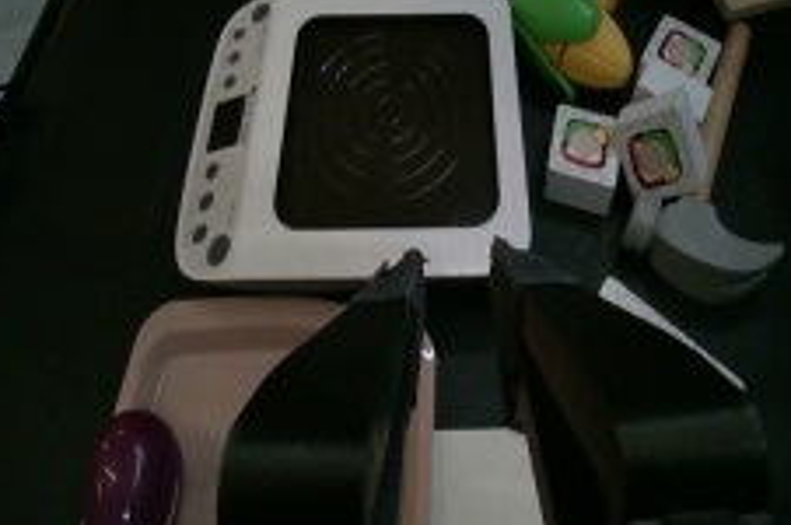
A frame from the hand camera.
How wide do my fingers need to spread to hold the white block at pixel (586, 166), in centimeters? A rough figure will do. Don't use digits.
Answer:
Four centimetres
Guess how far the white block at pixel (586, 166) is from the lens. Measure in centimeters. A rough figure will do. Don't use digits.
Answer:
Thirty centimetres
